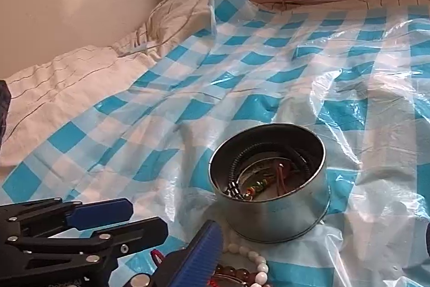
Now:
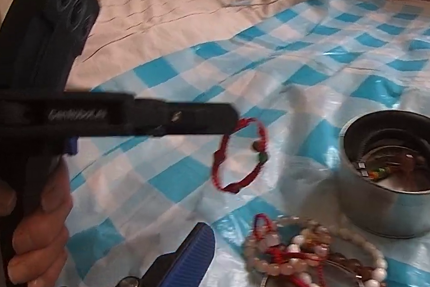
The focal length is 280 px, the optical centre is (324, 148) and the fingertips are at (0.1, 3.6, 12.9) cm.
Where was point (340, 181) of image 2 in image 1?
[221, 203]
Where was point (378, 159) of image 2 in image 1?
[255, 174]
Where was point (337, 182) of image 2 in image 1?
[220, 204]
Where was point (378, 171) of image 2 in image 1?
[255, 186]
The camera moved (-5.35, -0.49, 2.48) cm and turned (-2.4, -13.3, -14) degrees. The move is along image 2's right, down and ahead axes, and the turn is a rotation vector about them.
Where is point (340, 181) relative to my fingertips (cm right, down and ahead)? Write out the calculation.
In image 1: (221, 203)
Lens distortion: too large to triangulate
Estimated depth: about 20.8 cm
Right of the camera = (x - centre x) * depth / focal length = (340 - 324) * 20.8 / 280 = 1.2 cm
Down from the camera = (y - centre y) * depth / focal length = (181 - 148) * 20.8 / 280 = 2.5 cm
Offset = (right, down, depth) - fingertips = (1.2, 2.5, 20.8) - (0.1, 3.6, 12.9) = (1.1, -1.1, 7.9) cm
Is that point where the fingertips would close? no
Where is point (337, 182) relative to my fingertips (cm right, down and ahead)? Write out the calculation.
In image 1: (220, 204)
Lens distortion: too large to triangulate
Estimated depth: about 21.7 cm
Right of the camera = (x - centre x) * depth / focal length = (337 - 324) * 21.7 / 280 = 1.0 cm
Down from the camera = (y - centre y) * depth / focal length = (182 - 148) * 21.7 / 280 = 2.6 cm
Offset = (right, down, depth) - fingertips = (1.0, 2.6, 21.7) - (0.1, 3.6, 12.9) = (0.9, -1.0, 8.8) cm
Is that point where the fingertips would close? no
